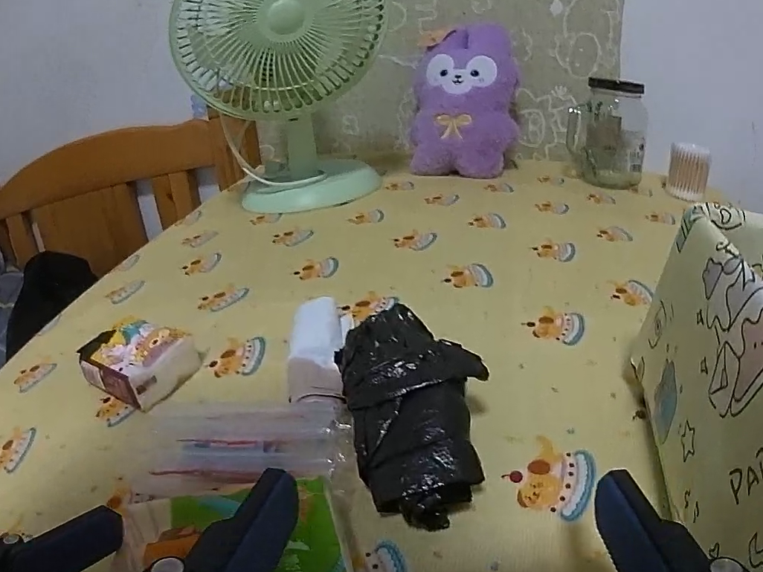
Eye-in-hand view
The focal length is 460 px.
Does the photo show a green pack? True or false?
True.
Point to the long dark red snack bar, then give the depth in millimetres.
This image doesn't seem to have a long dark red snack bar in it.
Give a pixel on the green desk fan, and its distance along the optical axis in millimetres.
(279, 61), 332 millimeters
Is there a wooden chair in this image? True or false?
True.
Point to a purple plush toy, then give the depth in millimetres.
(465, 105), 495 millimeters
